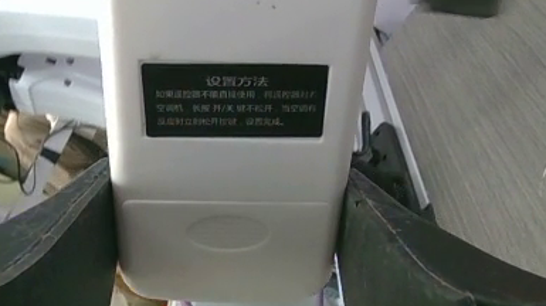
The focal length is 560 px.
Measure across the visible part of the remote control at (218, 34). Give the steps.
Real size: about 5.2 cm
Edges: (99, 34), (370, 34)
Apparent size = 370 - 99 = 271 px
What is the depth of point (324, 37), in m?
0.106
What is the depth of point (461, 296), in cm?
6.1
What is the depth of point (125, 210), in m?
0.124
